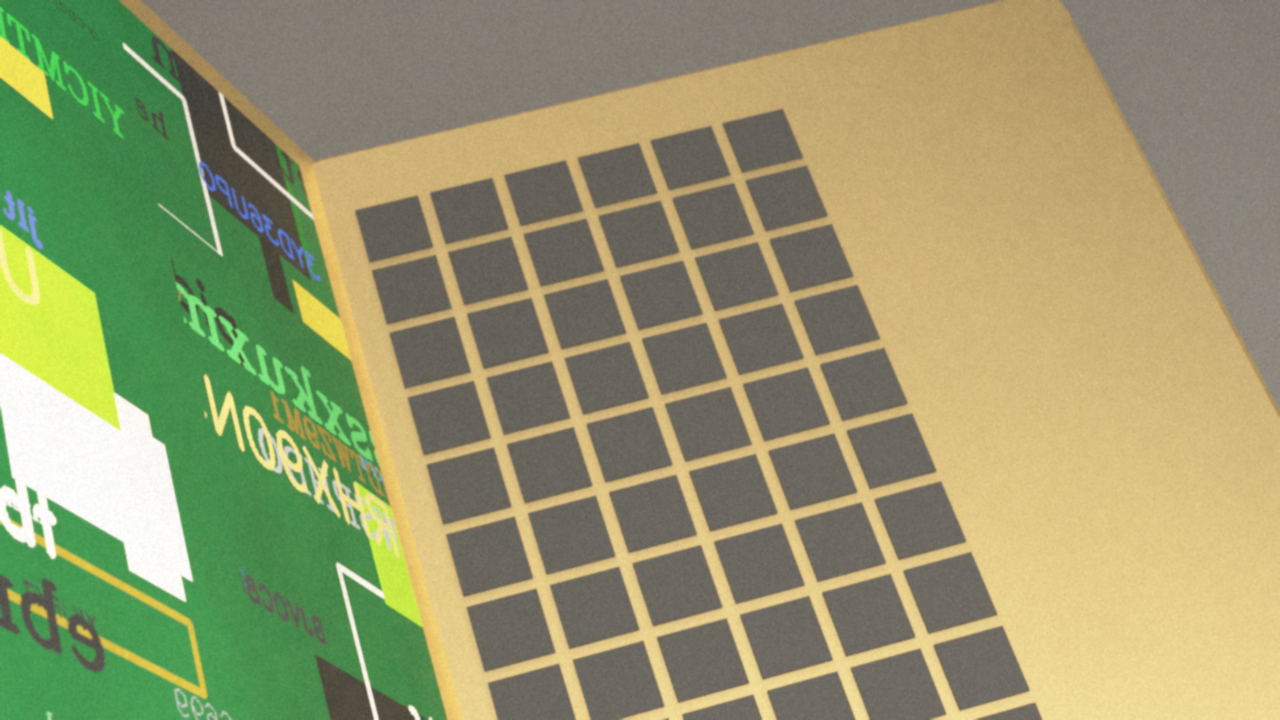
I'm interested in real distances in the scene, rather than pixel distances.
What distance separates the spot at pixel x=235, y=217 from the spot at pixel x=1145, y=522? That's roughly 214mm.
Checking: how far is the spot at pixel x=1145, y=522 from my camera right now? Looks like 508mm.
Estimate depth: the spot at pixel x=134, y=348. 417mm or so.
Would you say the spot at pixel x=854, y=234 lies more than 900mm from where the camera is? No
